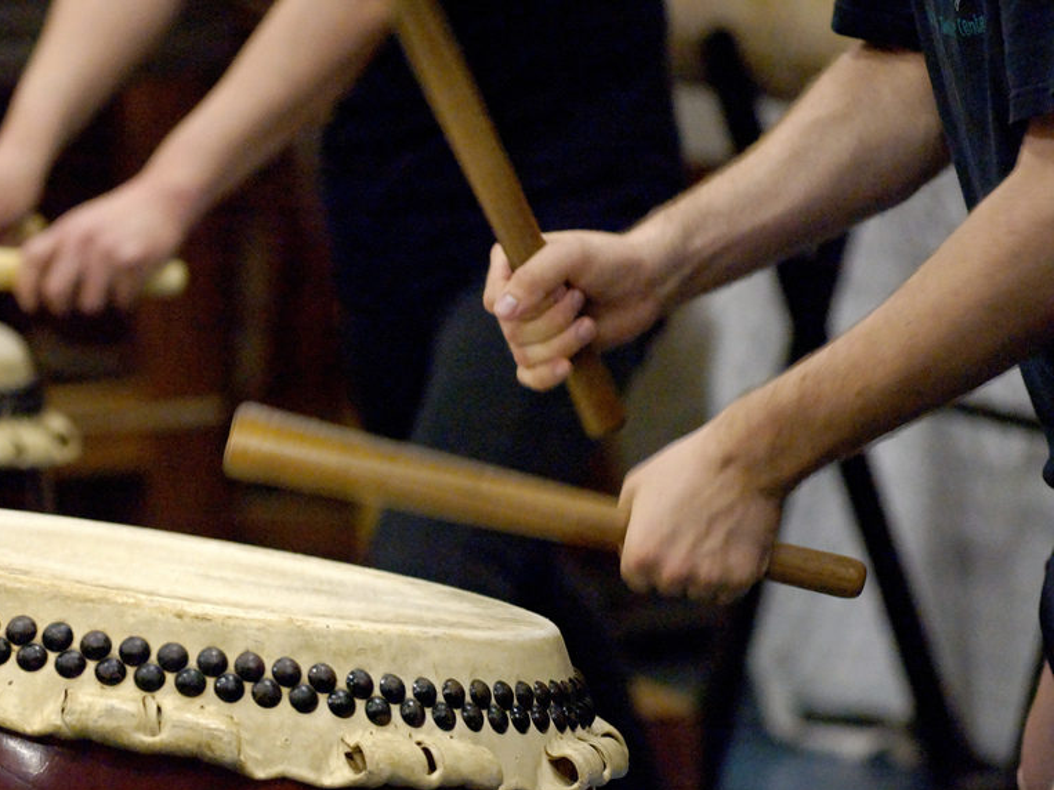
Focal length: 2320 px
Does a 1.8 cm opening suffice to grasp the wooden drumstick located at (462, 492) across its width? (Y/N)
N
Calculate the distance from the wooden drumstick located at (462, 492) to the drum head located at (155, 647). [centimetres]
23.8 cm
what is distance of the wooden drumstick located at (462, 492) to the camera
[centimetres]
136.5 cm
